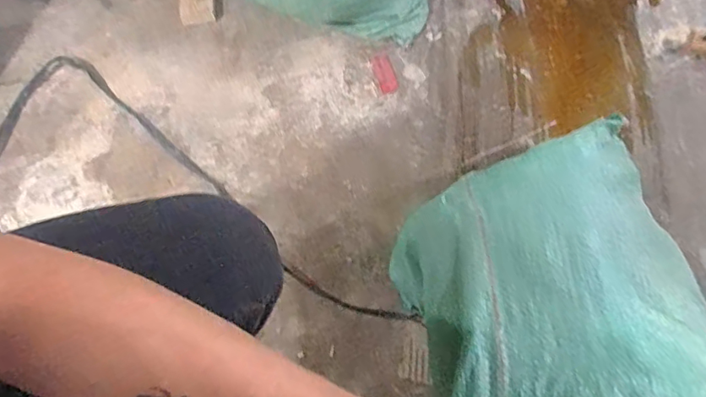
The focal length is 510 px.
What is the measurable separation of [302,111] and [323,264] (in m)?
0.254

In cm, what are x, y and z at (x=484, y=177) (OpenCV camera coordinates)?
(15.1, -2.4, 58.6)

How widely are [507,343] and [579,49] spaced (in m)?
0.544

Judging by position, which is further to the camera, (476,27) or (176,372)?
(476,27)

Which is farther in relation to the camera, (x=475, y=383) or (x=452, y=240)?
(x=452, y=240)

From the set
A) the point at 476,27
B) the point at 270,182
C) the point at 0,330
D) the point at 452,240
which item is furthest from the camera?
the point at 476,27

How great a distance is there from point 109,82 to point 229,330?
0.703 metres

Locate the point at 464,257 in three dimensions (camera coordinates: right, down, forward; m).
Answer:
(0.119, 0.062, 0.549)

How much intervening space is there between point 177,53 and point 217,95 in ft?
0.426

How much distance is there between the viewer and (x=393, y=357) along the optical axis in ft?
2.136

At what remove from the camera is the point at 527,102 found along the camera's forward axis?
78.8 centimetres

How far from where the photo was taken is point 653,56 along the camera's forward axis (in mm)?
817

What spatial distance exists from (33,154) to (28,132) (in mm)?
50

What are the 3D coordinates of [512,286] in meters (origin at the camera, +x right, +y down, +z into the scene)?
(0.165, 0.091, 0.533)

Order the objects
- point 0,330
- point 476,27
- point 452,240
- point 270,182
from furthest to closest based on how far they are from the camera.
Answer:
point 476,27
point 270,182
point 452,240
point 0,330

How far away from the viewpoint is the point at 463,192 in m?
0.577

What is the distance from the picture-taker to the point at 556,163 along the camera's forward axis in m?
0.591

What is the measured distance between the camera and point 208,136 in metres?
0.796

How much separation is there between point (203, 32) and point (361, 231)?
46.3cm

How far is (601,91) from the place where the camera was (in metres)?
0.789

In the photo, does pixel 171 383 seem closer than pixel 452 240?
Yes

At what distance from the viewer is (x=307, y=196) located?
748 millimetres

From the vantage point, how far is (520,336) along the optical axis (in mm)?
517
